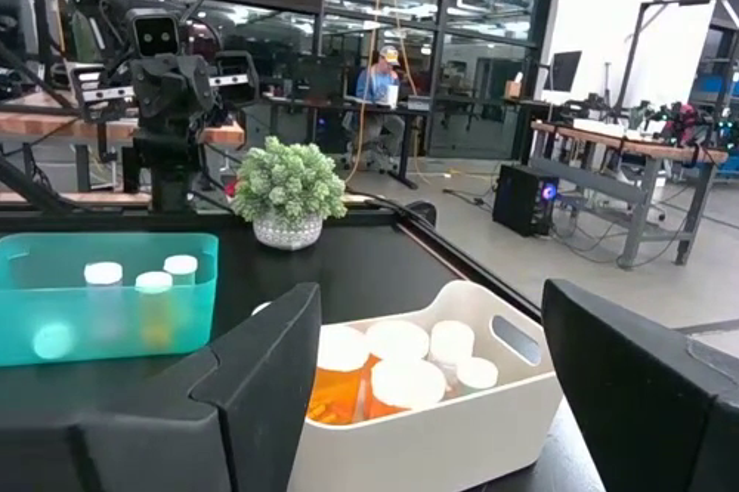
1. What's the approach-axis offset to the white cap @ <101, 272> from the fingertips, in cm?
25.6
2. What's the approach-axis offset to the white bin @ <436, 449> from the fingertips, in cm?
10.9
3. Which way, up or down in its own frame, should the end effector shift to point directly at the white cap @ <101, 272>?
down
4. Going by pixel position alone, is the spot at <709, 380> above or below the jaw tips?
below
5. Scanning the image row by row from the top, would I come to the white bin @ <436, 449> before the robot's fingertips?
no
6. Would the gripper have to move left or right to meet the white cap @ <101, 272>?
left
